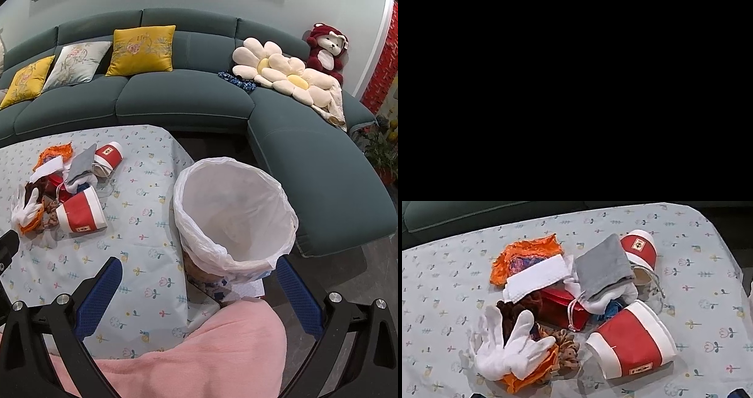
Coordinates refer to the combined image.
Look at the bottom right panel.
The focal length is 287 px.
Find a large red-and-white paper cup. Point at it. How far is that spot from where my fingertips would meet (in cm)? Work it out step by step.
Where the fingertips would meet: at (605, 383), depth ~ 13.1 cm
Large red-and-white paper cup: at (632, 342), depth ~ 31.8 cm
Forward = object depth - fingertip depth = 31.8 - 13.1 = 18.7 cm
Right of the fingertips ~ 3.0 cm
Down from the fingertips ~ 0.3 cm
Distance = sqrt(forward**2 + right**2 + down**2) = sqrt(18.7**2 + 3.0**2 + 0.3**2) = 18.9 cm
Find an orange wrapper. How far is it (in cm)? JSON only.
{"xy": [525, 256], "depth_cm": 47.2}
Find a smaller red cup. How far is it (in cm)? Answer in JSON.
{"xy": [640, 250], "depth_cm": 40.7}
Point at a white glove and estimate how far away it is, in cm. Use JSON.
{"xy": [511, 349], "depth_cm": 32.7}
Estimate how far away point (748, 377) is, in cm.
30.9
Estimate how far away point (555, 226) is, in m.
0.53
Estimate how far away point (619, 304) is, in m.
0.38
